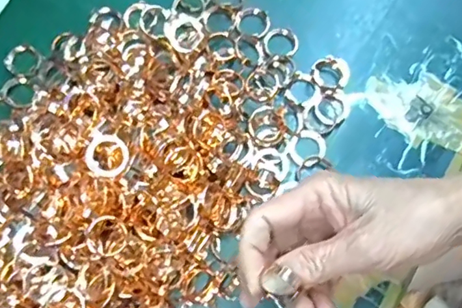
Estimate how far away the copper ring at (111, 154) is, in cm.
34.2
